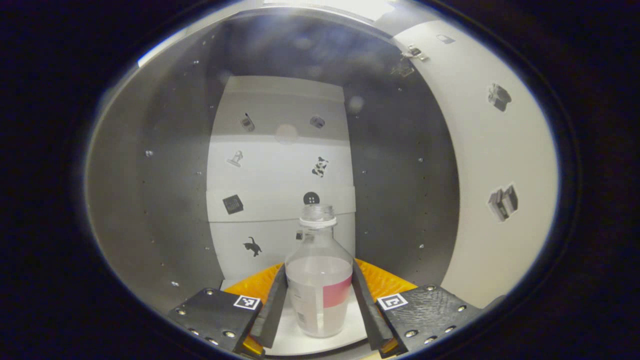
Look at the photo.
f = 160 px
[request] How far does the point at (245, 132) lie from the point of view of this shot?
Options: 12.7 cm | 20.6 cm | 33.6 cm
[reply] 33.6 cm
[request] Estimate the distance between the camera and the point at (390, 119).
Options: 17.8 cm | 27.8 cm
[reply] 27.8 cm
[request] Estimate depth: the point at (358, 233).
Options: 57.0 cm | 39.3 cm
[reply] 39.3 cm
